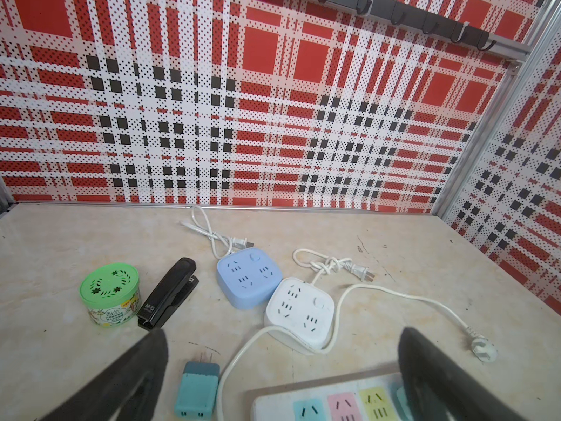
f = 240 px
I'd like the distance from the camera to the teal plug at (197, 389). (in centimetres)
26.8cm, roughly.
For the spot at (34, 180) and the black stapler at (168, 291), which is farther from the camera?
The spot at (34, 180) is more distant.
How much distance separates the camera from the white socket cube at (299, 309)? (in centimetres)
Its depth is about 36.8cm.
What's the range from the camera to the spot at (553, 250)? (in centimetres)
I'd estimate 55.9cm.
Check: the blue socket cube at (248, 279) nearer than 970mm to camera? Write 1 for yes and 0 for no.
1
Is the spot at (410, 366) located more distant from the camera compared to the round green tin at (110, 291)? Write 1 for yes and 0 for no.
0
